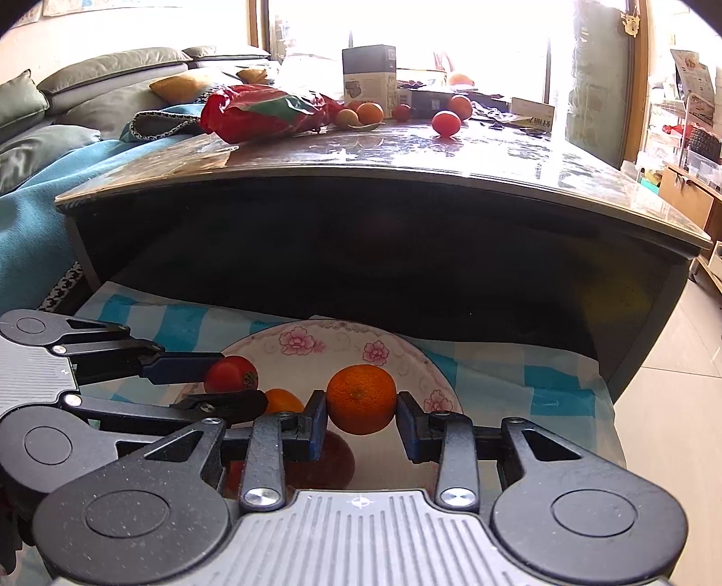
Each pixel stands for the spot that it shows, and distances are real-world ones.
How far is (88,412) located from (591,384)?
0.999ft

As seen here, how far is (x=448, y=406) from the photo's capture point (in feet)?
0.586

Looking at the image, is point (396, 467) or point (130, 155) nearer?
point (396, 467)

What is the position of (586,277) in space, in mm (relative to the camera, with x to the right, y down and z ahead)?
(150, -27, 186)

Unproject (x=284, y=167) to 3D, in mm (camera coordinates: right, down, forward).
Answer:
(-47, -92, 185)

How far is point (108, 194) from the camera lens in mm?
231

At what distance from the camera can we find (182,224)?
242 millimetres

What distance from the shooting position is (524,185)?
153mm

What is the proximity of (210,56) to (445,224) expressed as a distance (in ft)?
6.139

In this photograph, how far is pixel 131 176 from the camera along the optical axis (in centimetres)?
24.6

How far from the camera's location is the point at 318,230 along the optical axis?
216mm

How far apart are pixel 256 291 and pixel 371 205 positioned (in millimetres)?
130

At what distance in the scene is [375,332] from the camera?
227 mm

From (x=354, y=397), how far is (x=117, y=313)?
324mm

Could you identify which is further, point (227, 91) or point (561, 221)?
point (227, 91)

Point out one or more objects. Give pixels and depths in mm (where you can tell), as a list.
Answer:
- red tomato [446, 123]: 275 mm
- red bag [266, 112]: 239 mm
- small orange fruit [282, 402]: 189 mm
- plate [298, 343]: 239 mm
- box [369, 74]: 409 mm
- dark glass-topped table [406, 153]

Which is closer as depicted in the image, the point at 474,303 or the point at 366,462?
the point at 366,462

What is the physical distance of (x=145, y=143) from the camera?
1.679 ft
